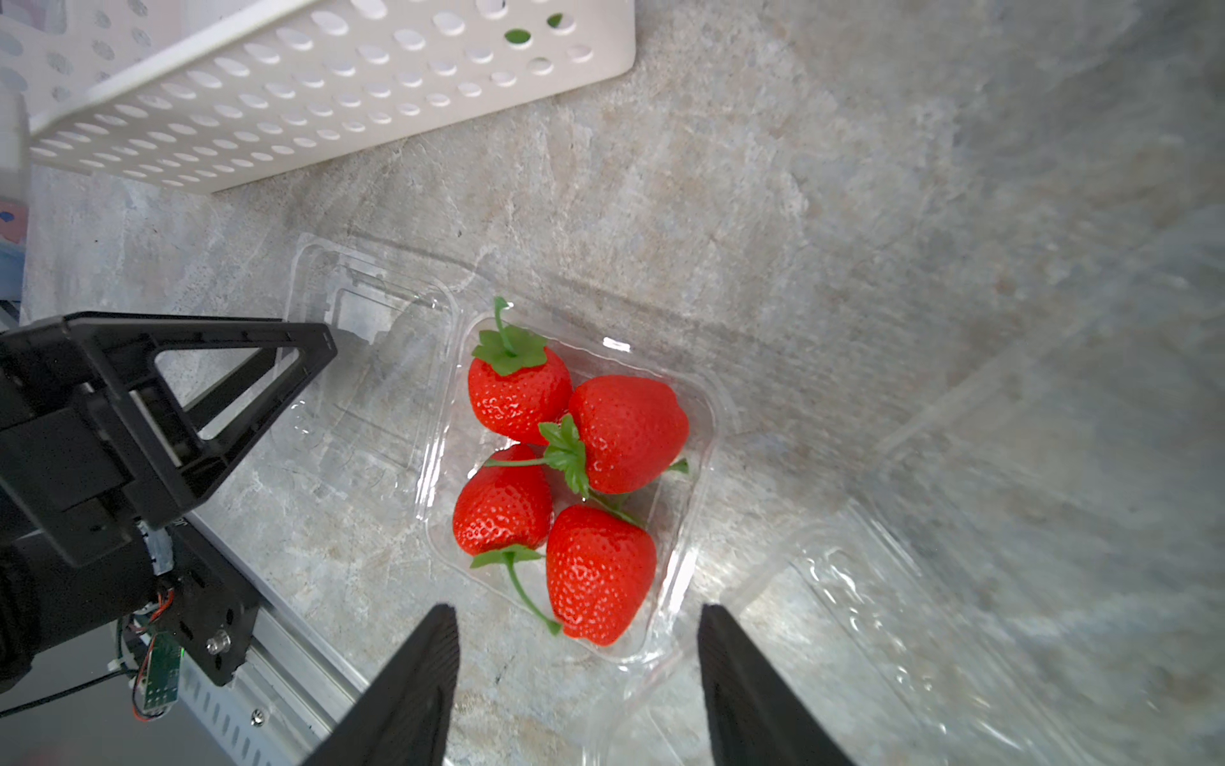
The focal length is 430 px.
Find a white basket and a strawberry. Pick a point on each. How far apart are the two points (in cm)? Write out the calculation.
White basket: at (304, 81), depth ≈ 15.1 cm
Strawberry: at (601, 554), depth ≈ 14.3 cm
Offset in the image plane ≈ 18.4 cm
Depth offset = 15.1 - 14.3 = 0.8 cm
Total distance = sqrt(offset in the image plane^2 + depth offset^2) = sqrt(18.4^2 + 0.8^2) = 18.4 cm
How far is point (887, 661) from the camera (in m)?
0.147
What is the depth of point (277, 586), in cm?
25.7
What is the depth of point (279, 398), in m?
0.182
